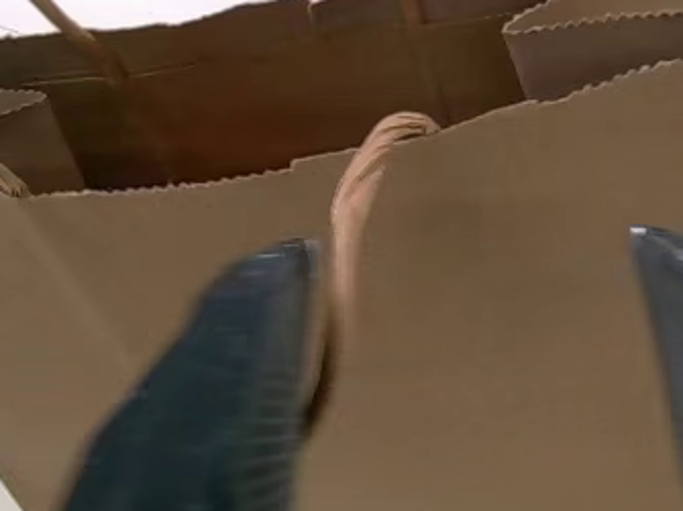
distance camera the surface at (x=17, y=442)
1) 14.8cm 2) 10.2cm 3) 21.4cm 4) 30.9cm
3)
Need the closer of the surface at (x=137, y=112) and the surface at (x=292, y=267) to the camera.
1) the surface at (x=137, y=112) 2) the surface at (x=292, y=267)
2)
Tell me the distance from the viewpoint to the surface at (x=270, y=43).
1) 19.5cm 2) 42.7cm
1)
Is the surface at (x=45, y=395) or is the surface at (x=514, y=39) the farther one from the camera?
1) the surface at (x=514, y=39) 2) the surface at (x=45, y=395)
2)
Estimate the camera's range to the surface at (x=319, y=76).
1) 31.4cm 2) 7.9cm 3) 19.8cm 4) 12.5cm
3)
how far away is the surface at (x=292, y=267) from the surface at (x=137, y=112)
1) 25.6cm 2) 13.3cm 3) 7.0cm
2)
